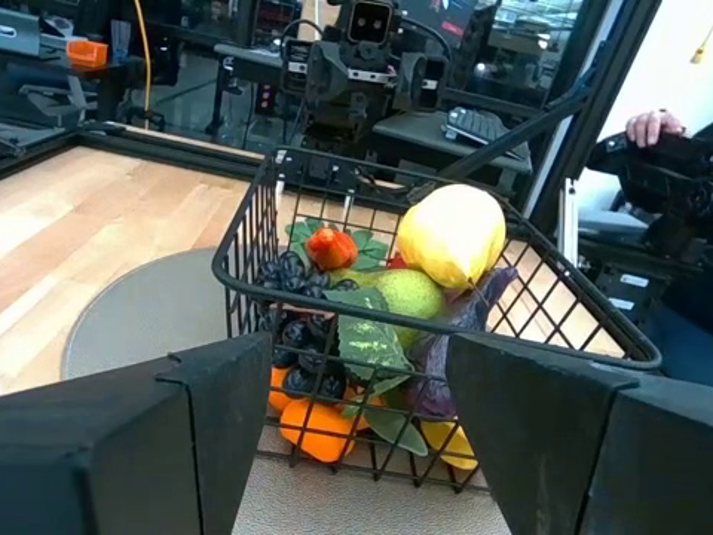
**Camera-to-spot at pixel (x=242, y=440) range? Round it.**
3 inches

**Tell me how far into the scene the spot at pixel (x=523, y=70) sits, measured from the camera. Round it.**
109 inches

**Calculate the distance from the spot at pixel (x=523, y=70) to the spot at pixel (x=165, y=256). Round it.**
109 inches

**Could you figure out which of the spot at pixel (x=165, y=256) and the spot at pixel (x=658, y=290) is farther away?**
The spot at pixel (x=658, y=290)

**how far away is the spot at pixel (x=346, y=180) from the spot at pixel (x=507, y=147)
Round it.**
10 inches

